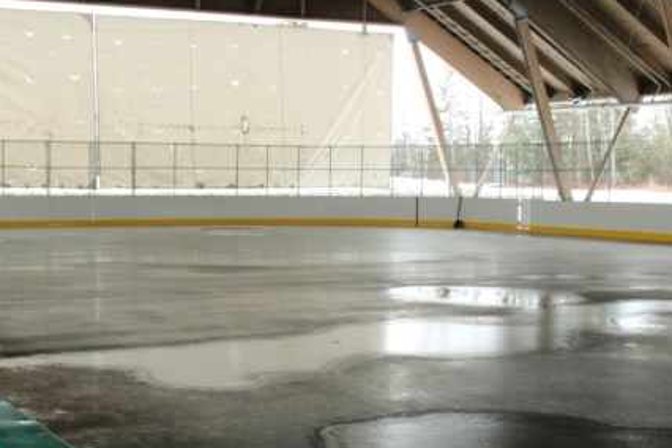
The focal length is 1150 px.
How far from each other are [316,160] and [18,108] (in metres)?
10.6

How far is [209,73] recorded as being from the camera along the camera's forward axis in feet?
132

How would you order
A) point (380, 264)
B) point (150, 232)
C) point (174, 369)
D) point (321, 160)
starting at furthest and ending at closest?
point (321, 160) → point (150, 232) → point (380, 264) → point (174, 369)

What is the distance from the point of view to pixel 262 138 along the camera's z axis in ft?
136

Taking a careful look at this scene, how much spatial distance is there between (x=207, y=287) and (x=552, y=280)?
5.29m

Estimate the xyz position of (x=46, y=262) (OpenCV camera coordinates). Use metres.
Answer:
(-4.60, 0.62, 18.27)

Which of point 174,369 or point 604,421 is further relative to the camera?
point 174,369

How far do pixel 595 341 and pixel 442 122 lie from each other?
33.0 metres

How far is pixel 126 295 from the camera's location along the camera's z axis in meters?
13.3

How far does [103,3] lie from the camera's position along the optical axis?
38172 mm

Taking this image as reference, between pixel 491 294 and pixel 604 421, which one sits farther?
pixel 491 294

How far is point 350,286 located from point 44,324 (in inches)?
209

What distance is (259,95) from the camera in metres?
41.2

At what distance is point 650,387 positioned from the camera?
7.89 metres

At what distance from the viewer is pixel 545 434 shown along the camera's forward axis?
6.36 metres

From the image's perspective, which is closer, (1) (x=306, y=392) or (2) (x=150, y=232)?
(1) (x=306, y=392)

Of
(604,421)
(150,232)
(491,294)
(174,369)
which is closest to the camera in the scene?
(604,421)

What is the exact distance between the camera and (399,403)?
7.21 metres

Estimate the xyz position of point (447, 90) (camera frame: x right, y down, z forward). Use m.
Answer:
(4.59, -5.48, 48.04)

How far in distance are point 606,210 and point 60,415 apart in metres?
25.0

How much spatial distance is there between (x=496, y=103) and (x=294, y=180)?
27.1 feet

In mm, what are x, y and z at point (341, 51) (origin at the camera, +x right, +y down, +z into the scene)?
(194, -6264, 42380)

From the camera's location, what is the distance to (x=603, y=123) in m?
39.9
